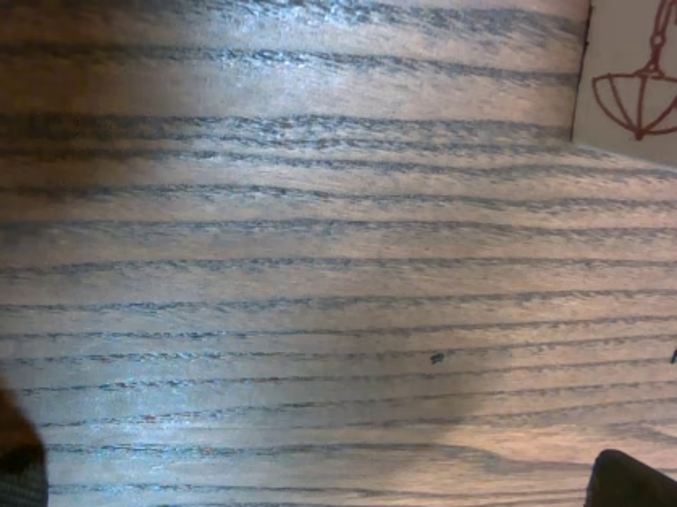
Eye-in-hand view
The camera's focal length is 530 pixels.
Question: hand lined up w/ the red umbrella drawing to within 0.05 meters? Answer yes or no.
Answer: No

